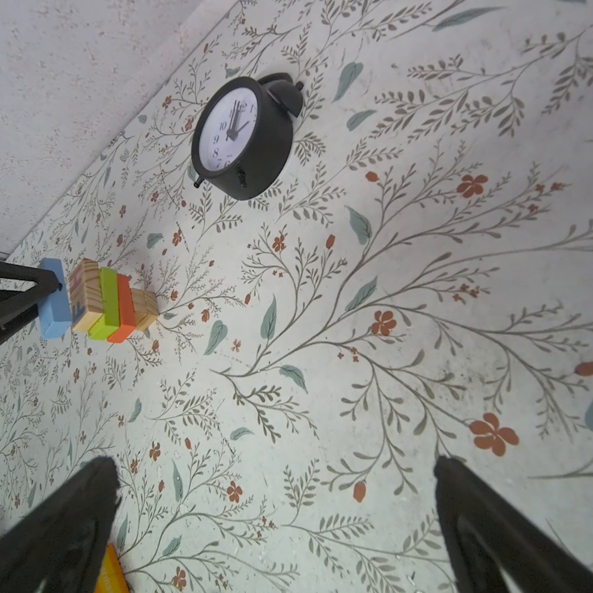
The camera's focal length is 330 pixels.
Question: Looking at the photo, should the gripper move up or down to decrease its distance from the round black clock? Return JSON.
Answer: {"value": "up"}

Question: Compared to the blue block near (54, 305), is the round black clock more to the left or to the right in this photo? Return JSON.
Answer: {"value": "right"}

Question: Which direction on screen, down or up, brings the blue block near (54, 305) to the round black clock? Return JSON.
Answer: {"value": "up"}

